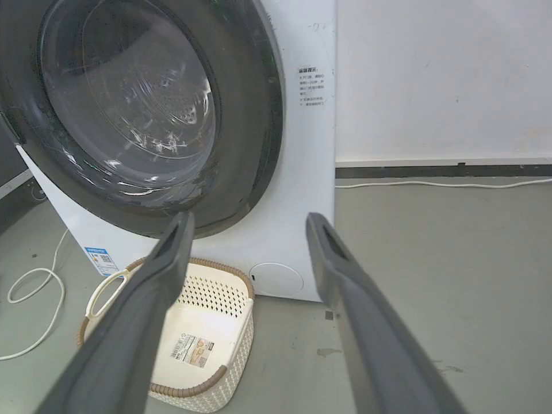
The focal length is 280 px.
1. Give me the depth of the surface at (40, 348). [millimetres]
599 mm
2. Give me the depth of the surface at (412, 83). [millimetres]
829 mm
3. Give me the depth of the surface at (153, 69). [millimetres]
405 mm
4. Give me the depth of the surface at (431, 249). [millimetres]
750 mm
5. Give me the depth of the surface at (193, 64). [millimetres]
384 mm
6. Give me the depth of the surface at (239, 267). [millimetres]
594 mm
